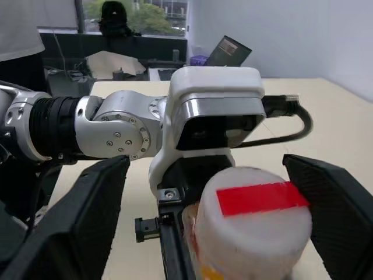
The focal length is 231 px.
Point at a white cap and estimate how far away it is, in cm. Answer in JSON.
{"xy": [250, 218], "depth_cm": 7.7}
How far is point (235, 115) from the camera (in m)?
0.100
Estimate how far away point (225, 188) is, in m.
0.085
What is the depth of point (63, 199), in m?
0.066
